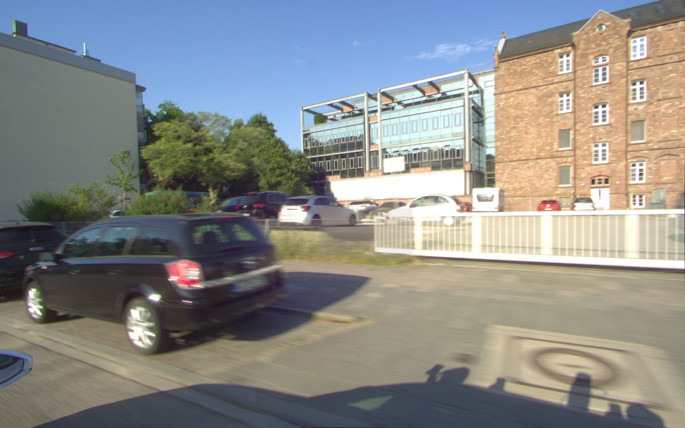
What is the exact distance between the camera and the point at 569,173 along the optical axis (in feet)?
123

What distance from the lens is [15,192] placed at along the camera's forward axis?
29373 millimetres

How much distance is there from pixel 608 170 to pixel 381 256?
1468 inches

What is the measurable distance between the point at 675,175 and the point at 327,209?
36665 millimetres

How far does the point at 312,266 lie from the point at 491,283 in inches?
168

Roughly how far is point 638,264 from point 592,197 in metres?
36.0

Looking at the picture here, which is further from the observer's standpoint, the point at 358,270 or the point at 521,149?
the point at 521,149

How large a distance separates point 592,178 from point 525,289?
124 ft

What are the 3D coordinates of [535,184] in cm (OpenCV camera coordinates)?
(2142, -388, 3901)

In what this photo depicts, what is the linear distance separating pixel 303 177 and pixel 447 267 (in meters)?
42.8

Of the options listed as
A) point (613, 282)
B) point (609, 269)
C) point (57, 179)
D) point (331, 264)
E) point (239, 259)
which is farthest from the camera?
point (57, 179)

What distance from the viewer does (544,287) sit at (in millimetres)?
5807

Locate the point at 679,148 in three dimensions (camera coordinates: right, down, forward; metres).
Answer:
(31.17, -6.41, 32.44)

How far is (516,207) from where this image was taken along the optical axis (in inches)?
1579

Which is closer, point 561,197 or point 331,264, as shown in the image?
point 331,264

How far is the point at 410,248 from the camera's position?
8466 millimetres

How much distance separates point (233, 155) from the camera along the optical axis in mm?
11820

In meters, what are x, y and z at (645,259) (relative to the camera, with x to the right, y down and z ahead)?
(5.47, 0.68, 6.33)

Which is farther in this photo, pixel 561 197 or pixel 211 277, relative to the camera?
pixel 561 197

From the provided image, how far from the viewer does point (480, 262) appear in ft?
26.4

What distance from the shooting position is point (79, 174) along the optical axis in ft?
107

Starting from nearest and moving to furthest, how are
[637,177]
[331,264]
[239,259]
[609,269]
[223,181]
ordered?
[239,259]
[609,269]
[331,264]
[223,181]
[637,177]

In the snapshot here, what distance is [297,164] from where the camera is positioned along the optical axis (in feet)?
162
